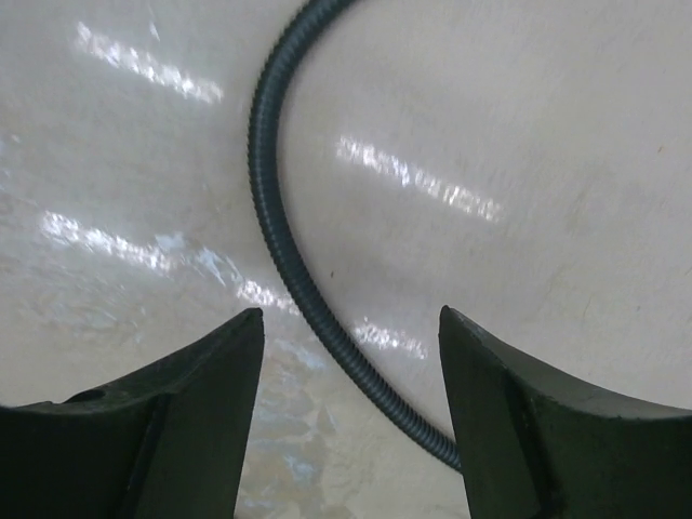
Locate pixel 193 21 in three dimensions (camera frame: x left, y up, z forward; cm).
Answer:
(6.9, 10.5, 18.0)

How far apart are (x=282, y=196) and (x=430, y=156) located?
0.247 ft

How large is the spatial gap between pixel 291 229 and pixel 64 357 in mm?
135

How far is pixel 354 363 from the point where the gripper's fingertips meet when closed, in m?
0.084

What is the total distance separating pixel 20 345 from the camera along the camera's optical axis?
0.212 meters

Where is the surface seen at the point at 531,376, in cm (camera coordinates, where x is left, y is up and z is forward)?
(-3.6, -2.3, 8.6)

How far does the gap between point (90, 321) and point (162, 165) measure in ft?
0.290

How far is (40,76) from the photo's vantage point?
0.180m

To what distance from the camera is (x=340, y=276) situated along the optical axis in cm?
22.2

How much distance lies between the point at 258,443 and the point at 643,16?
0.298 m

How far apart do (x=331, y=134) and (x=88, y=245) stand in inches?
5.04

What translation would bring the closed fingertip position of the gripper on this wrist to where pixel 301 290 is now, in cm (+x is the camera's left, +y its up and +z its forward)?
(2.5, 0.6, 6.0)

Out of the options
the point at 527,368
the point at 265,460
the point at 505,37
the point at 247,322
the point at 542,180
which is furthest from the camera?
the point at 265,460

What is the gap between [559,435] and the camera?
6.2cm

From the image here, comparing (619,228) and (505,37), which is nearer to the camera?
(505,37)

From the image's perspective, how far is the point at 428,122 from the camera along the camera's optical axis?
20.4 cm

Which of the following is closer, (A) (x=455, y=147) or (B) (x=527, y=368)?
(B) (x=527, y=368)

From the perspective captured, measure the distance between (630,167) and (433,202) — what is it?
109mm

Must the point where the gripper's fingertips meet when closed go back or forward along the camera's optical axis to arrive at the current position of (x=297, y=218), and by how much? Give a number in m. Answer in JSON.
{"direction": "forward", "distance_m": 0.061}

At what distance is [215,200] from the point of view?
203 millimetres

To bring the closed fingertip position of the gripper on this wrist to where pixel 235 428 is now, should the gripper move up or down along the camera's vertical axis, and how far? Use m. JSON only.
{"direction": "down", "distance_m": 0.026}

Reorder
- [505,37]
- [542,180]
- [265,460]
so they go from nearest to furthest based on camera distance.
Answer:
[505,37] → [542,180] → [265,460]

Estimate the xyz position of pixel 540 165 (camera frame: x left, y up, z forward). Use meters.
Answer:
(-0.095, 0.051, 0.217)

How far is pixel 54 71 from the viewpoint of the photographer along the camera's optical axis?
0.180m

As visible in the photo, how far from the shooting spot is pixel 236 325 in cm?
12.2

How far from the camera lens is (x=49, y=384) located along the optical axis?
0.721ft

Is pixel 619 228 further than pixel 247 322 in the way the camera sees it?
Yes
